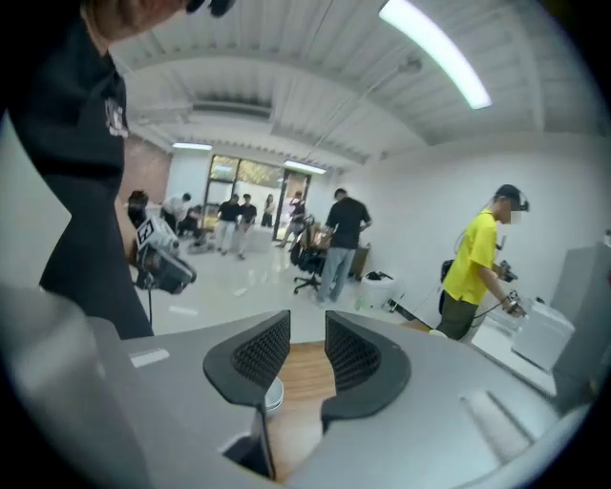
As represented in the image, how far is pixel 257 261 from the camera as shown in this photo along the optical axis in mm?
3115

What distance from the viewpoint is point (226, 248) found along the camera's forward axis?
10.253 ft

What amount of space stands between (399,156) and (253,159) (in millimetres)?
4225

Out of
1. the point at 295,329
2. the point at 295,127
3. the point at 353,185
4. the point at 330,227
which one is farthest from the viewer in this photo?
the point at 353,185

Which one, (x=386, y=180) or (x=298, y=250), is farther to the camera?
(x=386, y=180)

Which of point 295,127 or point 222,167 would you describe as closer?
point 295,127

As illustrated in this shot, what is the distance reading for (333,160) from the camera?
4211 millimetres

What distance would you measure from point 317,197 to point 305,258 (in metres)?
3.71

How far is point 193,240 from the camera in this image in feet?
10.65

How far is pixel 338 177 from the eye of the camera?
506.7 cm

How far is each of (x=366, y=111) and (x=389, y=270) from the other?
8.946ft

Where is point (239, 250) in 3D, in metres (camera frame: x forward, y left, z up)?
(3.136, 1.552, -0.247)

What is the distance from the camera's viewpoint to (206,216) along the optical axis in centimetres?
430.8

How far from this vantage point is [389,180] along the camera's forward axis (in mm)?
2620

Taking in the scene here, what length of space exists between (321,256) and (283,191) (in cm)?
383.3

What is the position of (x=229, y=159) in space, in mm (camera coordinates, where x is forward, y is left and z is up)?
(4256, 2656, 2778)

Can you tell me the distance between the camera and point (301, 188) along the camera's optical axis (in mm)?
5212

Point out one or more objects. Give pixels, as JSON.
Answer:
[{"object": "small white cup", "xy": [271, 393]}]
